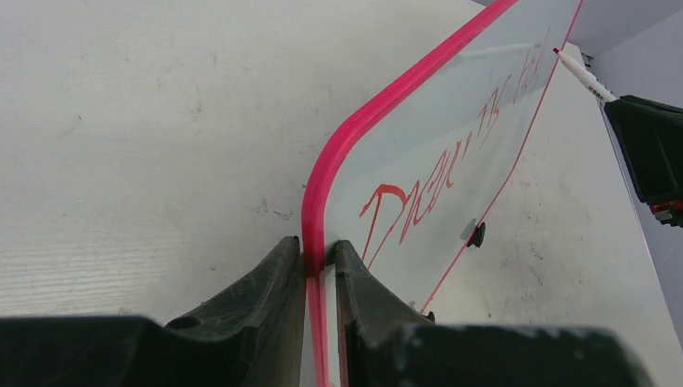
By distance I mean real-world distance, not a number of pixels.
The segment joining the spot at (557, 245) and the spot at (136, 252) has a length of 22.3 inches.
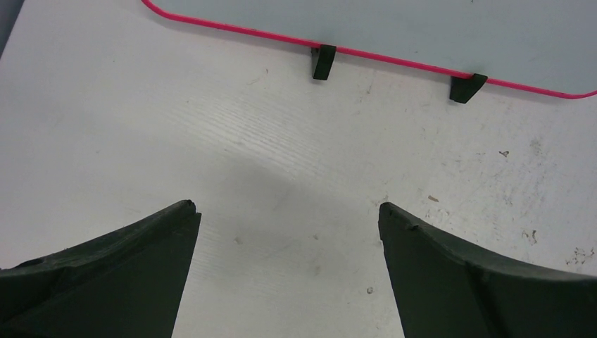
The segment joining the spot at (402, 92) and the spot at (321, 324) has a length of 9.2 inches.
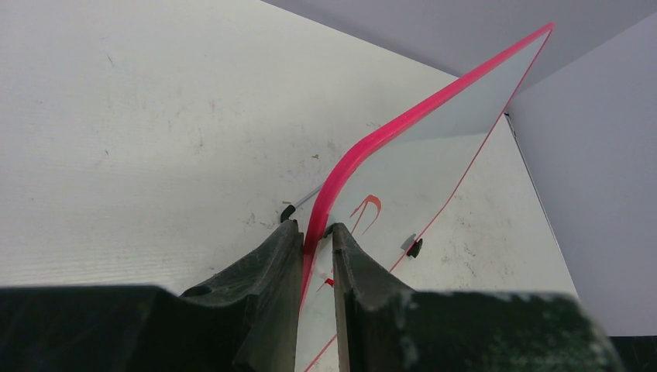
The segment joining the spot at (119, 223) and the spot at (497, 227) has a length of 25.7 inches.
